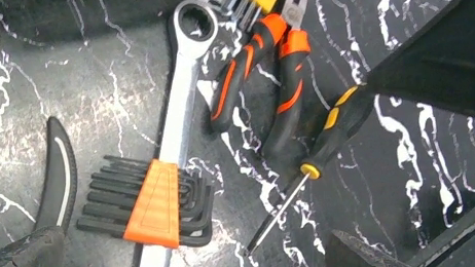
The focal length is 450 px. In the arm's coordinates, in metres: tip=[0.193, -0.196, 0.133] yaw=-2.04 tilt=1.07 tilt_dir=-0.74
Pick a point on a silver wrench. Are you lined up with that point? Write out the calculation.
Silver wrench: pixel (183, 91)
Spot straight below the gripper: (103, 241)
Offset right in the picture ≈ 0.046 m
Offset up in the picture ≈ 0.094 m
Picture right, in the arm's axes = (cos(yaw), sin(yaw)) = (cos(-2.04), sin(-2.04)) = (-0.452, -0.892)
Picture up, in the arm's axes = (-sin(yaw), cos(yaw)) = (0.892, -0.452)
Move = offset right × picture right + offset up × picture up = 0.046 × (-0.452, -0.892) + 0.094 × (0.892, -0.452) = (0.063, -0.084) m
Goal = tip + move = (0.193, -0.196) + (0.063, -0.084) = (0.256, -0.280) m
Length of the move = √(0.063² + (-0.084)²) = 0.105 m
Lined up (within 0.02 m)? 0.105 ≥ 0.02, so no
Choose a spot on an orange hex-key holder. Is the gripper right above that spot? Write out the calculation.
Orange hex-key holder: pixel (155, 203)
Spot straight below the gripper: (103, 241)
Offset right in the picture ≈ 0.024 m
Offset up in the picture ≈ 0.020 m
Picture right, in the arm's axes = (cos(yaw), sin(yaw)) = (cos(-2.04), sin(-2.04)) = (-0.452, -0.892)
Picture up, in the arm's axes = (-sin(yaw), cos(yaw)) = (0.892, -0.452)
Move = offset right × picture right + offset up × picture up = 0.024 × (-0.452, -0.892) + 0.020 × (0.892, -0.452) = (0.007, -0.030) m
Goal = tip + move = (0.193, -0.196) + (0.007, -0.030) = (0.200, -0.226) m
Length of the move = √(0.007² + (-0.030)²) = 0.031 m
Lined up (within 0.02 m)? 0.031 ≥ 0.02, so no
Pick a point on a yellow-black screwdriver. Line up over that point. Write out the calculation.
Yellow-black screwdriver: pixel (332, 121)
Spot straight below the gripper: (103, 241)
Offset right in the picture ≈ 0.161 m
Offset up in the picture ≈ 0.086 m
Picture right, in the arm's axes = (cos(yaw), sin(yaw)) = (cos(-2.04), sin(-2.04)) = (-0.452, -0.892)
Picture up, in the arm's axes = (-sin(yaw), cos(yaw)) = (0.892, -0.452)
Move = offset right × picture right + offset up × picture up = 0.161 × (-0.452, -0.892) + 0.086 × (0.892, -0.452) = (0.004, -0.182) m
Goal = tip + move = (0.193, -0.196) + (0.004, -0.182) = (0.197, -0.378) m
Length of the move = √(0.004² + (-0.182)²) = 0.182 m
Lined up before the move (within 0.02 m)? 0.182 ≥ 0.02, so no
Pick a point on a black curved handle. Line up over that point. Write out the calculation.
Black curved handle: pixel (59, 174)
Spot straight below the gripper: (103, 241)
Offset right in the picture ≈ -0.027 m
Offset up in the picture ≈ 0.037 m
Picture right, in the arm's axes = (cos(yaw), sin(yaw)) = (cos(-2.04), sin(-2.04)) = (-0.452, -0.892)
Picture up, in the arm's axes = (-sin(yaw), cos(yaw)) = (0.892, -0.452)
Move = offset right × picture right + offset up × picture up = -0.027 × (-0.452, -0.892) + 0.037 × (0.892, -0.452) = (0.045, 0.007) m
Goal = tip + move = (0.193, -0.196) + (0.045, 0.007) = (0.238, -0.189) m
Length of the move = √(0.045² + 0.007²) = 0.046 m
Lined up before the move (within 0.02 m)? 0.046 ≥ 0.02, so no
